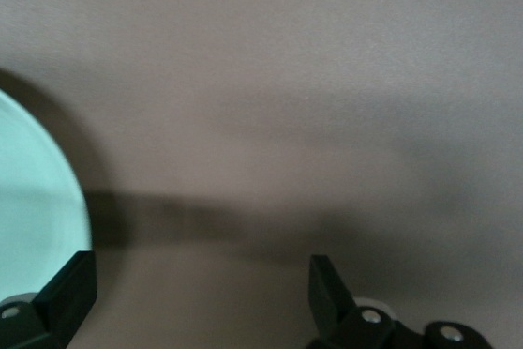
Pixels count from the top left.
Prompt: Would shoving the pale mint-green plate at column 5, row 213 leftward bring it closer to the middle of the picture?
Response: no

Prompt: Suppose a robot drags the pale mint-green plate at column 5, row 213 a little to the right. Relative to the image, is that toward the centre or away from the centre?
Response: toward the centre

